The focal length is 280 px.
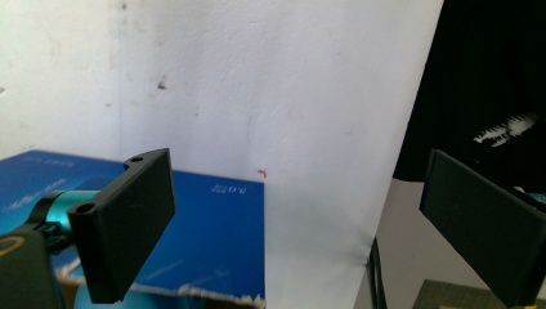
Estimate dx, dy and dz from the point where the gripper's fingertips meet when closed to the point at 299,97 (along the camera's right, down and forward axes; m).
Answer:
(0.017, -0.065, 0.169)

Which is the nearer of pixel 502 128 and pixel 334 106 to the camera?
pixel 334 106

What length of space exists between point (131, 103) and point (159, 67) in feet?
0.151

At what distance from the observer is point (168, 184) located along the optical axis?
0.093 metres

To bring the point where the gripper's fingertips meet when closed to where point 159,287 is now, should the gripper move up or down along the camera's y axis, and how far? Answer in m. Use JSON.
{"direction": "down", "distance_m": 0.065}

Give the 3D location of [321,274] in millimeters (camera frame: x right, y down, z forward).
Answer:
(60, 151, 350)

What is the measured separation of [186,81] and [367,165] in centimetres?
21.0

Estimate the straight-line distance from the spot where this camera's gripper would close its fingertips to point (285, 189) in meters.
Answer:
0.201

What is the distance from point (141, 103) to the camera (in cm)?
27.8

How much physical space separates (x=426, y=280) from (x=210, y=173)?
50.28 inches

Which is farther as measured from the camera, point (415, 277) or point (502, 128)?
point (415, 277)

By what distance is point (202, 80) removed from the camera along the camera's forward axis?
27.4 centimetres

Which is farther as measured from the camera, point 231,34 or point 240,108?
point 240,108

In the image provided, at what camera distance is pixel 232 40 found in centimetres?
26.4

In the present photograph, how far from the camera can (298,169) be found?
30.6 cm

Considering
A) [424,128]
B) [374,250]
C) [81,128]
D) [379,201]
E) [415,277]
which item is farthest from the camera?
[415,277]

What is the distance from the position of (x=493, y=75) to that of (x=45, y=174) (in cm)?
49.1

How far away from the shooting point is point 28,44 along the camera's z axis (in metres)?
0.258

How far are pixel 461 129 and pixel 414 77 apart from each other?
5.66 inches

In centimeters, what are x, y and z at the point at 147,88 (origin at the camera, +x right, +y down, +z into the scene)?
(-12.4, -6.5, 27.4)

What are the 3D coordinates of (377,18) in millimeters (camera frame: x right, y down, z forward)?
(100, -129, 264)

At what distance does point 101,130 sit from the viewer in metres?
0.284

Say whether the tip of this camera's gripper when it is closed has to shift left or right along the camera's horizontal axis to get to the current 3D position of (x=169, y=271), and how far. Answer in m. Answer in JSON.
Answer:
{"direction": "left", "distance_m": 0.070}

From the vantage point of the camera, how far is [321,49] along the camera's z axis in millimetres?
270

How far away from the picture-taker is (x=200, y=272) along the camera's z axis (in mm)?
167

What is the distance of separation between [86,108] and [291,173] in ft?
0.717

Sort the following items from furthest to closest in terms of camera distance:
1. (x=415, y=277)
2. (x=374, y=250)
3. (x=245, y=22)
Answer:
(x=415, y=277) > (x=374, y=250) > (x=245, y=22)
